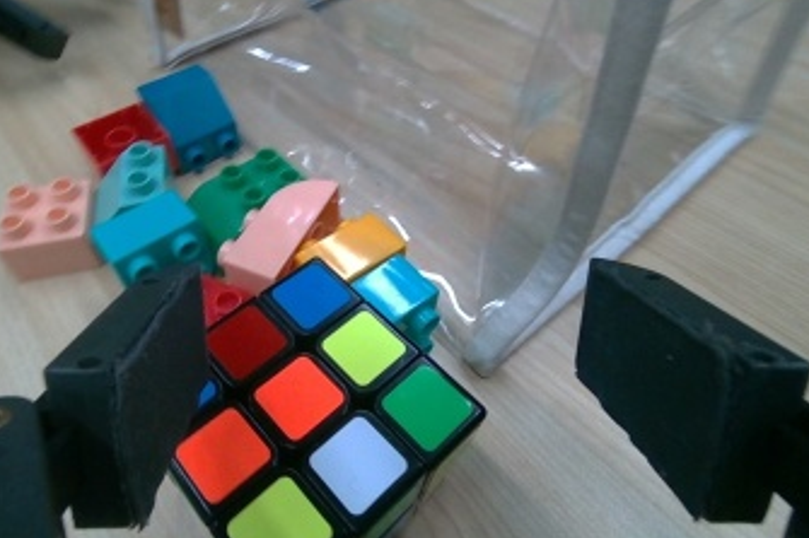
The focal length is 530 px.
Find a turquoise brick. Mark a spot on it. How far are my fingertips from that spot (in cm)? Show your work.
Where the fingertips would meet: at (388, 284), depth ≈ 11.2 cm
Turquoise brick: at (150, 237), depth ≈ 17.3 cm
Ahead = object depth − fingertip depth = 17.3 − 11.2 = 6.1 cm
Right of the fingertips ≈ -7.4 cm
Down from the fingertips ≈ -1.2 cm
Total distance = √(ahead² + right² + down²) = √(6.1² + (-7.4)² + (-1.2)²) = 9.7 cm
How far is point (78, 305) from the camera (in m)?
0.195
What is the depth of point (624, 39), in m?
0.122
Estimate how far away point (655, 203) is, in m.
0.221
